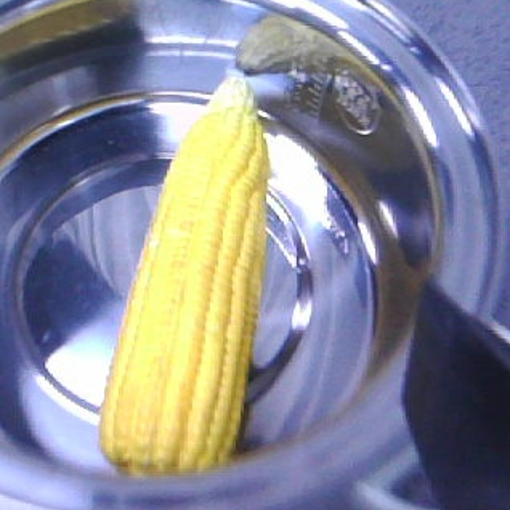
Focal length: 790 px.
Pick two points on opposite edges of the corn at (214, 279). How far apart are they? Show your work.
True size ≈ 4.3 cm
Edge pixels: (140, 267), (260, 287)
Size in the image = √((260 - 140)² + (287 - 267)²) = 122 px
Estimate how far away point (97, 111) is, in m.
0.375
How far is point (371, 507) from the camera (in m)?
0.224
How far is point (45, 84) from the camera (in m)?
0.354
